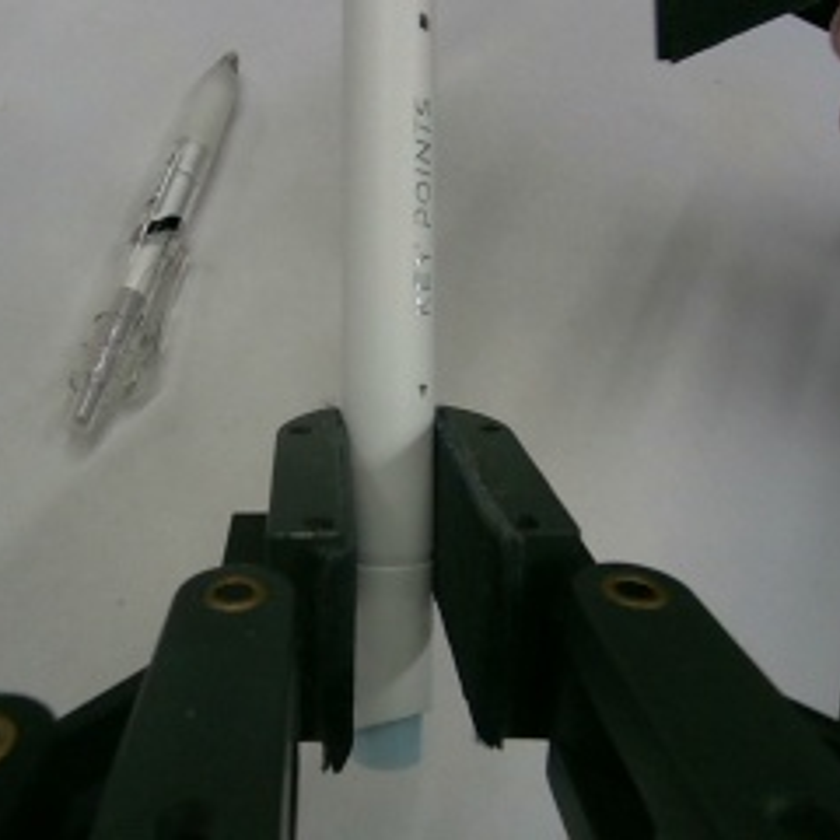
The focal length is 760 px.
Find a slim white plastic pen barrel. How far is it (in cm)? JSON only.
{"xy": [390, 103], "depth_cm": 8.6}
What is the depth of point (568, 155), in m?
0.273
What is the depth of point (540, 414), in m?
0.202
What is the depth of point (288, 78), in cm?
25.6
